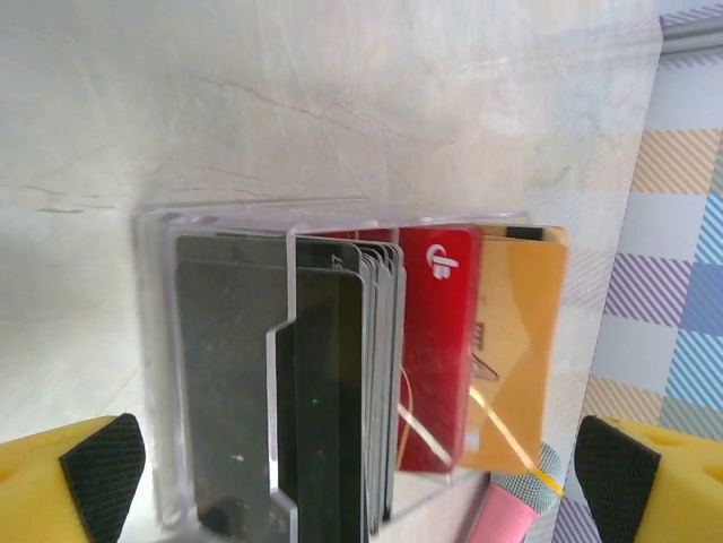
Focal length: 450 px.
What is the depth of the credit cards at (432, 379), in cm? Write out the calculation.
Real size ~ 8.7 cm
Endpoints: (431, 472), (436, 227)
Size in the image = sqrt((436 - 431)**2 + (472 - 227)**2) = 245 px
Distance from the camera = focal length * real size / size in the image = 450 * 8.7 / 245 = 16.0 cm
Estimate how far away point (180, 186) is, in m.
0.130
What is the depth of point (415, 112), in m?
0.207
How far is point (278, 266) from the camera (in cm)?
11.2
